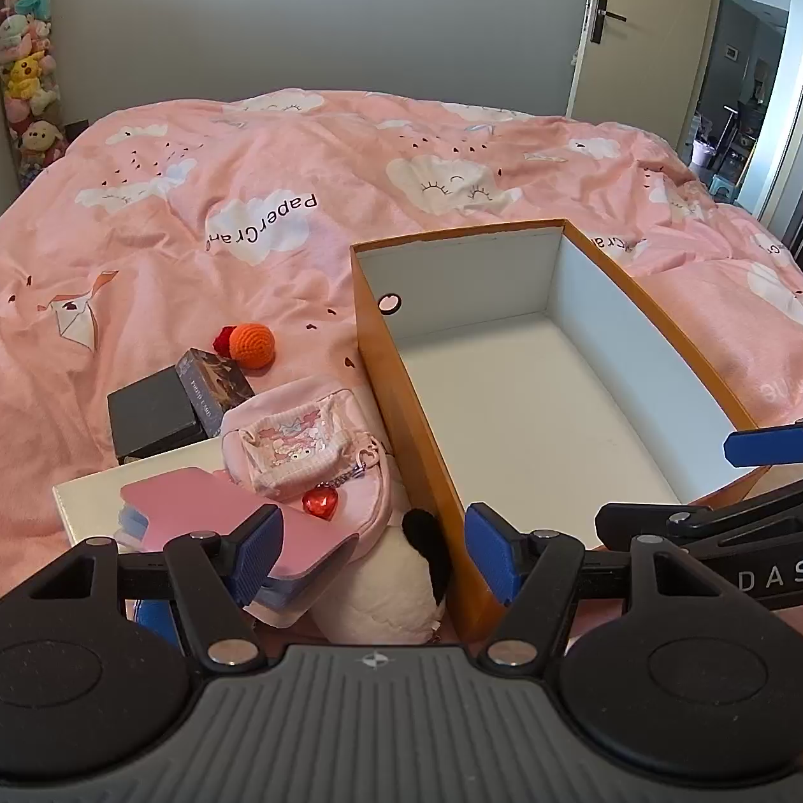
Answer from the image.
- is the white soft toy down or up from the orange ball in the photo? one word answer
= down
- To be at the pink bed cover at (54, 281), must the red heart charm go farther from the camera or closer to it?
= farther
- To be at the white soft toy, must the dark card pack go farther from the camera or closer to it?
= closer
- which direction does the black case at (156, 415) have to move sideways to be centered in the pic?
= right
- For the white soft toy to end up at the black case at (156, 415), does it shift right or left?
= left
- Is the black case at (156, 415) positioned on the right or on the left of the pink pouch, as seen in the image?
= left
